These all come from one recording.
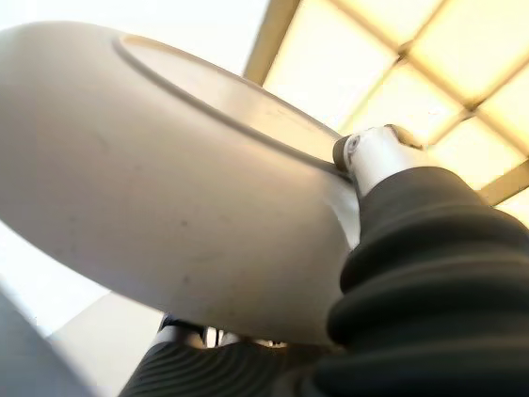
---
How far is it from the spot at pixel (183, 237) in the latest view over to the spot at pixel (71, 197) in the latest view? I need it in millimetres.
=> Roughly 29 mm.
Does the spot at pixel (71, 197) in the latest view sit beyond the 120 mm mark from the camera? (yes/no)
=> no
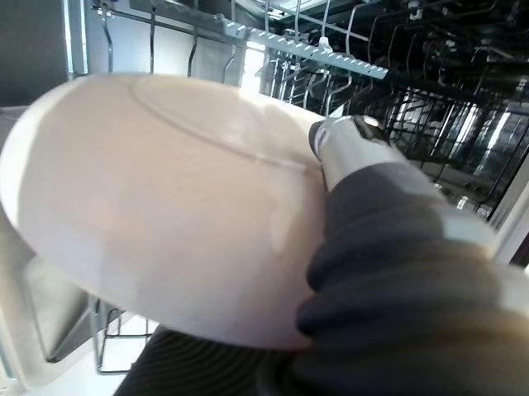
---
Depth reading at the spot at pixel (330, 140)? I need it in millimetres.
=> Approximately 90 mm.
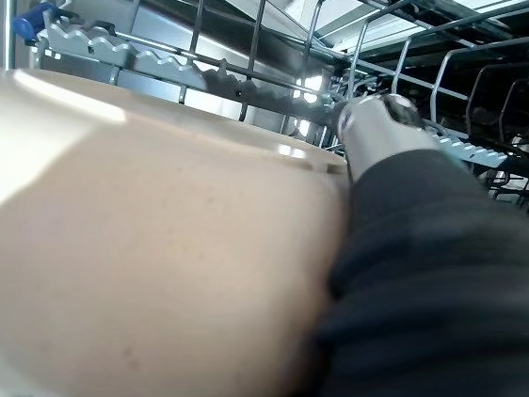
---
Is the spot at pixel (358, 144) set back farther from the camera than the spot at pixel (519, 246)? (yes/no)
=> yes
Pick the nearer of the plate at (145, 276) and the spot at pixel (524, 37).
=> Pretty sure it's the plate at (145, 276).
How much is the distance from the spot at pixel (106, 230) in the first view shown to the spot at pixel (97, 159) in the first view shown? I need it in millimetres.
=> Somewhere around 18 mm.
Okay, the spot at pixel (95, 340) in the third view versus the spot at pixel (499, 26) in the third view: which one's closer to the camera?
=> Closer: the spot at pixel (95, 340) in the third view
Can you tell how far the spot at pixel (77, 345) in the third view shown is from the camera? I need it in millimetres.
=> The camera is 55 mm from the spot at pixel (77, 345) in the third view shown.
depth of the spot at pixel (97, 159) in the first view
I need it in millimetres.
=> 73 mm or so.
